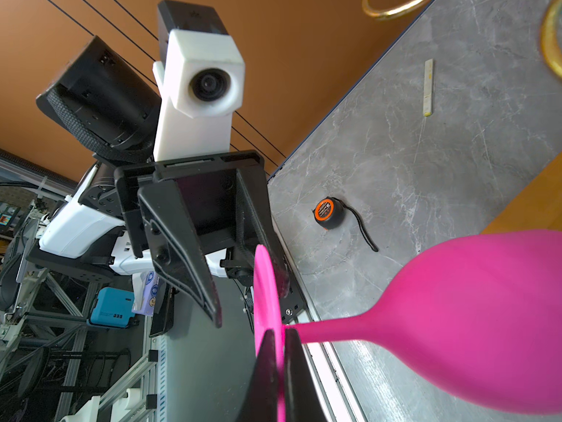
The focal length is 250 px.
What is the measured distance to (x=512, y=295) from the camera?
0.104 m

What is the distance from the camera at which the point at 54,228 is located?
32.3 cm

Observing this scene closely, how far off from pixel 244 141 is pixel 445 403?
24.45 inches

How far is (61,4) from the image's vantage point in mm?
410

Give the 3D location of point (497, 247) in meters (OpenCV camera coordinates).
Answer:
(0.103, 0.016, 0.118)

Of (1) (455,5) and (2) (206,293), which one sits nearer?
(2) (206,293)

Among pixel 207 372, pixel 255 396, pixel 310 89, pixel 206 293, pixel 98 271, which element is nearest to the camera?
pixel 255 396

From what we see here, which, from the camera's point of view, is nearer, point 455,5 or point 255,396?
point 255,396

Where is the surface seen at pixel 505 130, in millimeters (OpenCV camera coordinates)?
(338, -114, 366)

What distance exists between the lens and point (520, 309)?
102mm

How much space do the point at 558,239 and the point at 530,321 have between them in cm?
4.8

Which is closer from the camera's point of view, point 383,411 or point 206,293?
point 206,293

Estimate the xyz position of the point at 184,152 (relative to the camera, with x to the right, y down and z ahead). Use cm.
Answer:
(-6.7, -3.8, 17.0)

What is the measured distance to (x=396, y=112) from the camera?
0.507m

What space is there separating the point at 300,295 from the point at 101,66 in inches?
17.11

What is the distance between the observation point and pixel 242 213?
0.569 feet

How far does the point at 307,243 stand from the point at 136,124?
0.396m

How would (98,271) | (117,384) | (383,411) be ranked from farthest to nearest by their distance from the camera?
(117,384), (98,271), (383,411)

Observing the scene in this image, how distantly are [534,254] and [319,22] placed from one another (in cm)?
61.5

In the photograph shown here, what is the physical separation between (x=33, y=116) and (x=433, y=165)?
774 mm

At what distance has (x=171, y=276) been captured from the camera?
0.156 m

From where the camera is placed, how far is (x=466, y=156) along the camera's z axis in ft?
1.274

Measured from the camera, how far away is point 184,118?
5.86 inches
